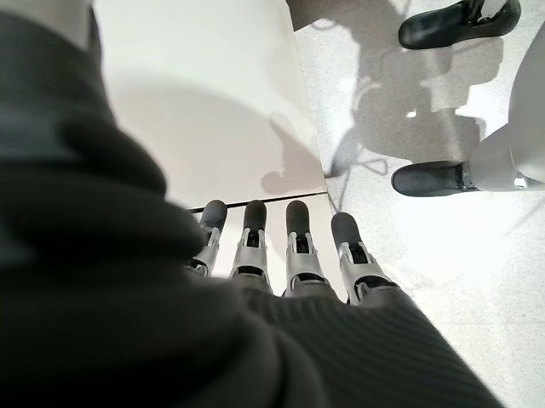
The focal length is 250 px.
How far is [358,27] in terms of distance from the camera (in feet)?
1.81

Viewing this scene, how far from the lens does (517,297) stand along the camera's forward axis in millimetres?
427

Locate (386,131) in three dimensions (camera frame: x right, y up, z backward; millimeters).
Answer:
(281, 158, -527)

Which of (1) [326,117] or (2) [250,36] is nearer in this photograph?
(2) [250,36]

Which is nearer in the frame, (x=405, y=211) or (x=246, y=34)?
(x=246, y=34)

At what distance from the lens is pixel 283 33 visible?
18.71 inches

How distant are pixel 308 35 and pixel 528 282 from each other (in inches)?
26.22

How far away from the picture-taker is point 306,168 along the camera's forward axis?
43.7cm

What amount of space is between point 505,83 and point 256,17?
1.463ft

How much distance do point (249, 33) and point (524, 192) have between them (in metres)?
0.53

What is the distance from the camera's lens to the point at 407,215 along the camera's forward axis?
19.91 inches

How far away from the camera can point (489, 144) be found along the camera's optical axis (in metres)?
0.30

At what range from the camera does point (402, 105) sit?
0.51m

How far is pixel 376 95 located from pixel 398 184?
19.9 cm

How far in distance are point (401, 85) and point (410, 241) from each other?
0.32 metres

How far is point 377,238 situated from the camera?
1.734 ft

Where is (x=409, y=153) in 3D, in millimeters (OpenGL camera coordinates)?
(317, 107, -508)

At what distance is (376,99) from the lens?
0.54m

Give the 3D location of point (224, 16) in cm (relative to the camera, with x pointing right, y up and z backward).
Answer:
(-3.6, 25.1, -33.1)

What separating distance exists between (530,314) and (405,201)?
0.27 m
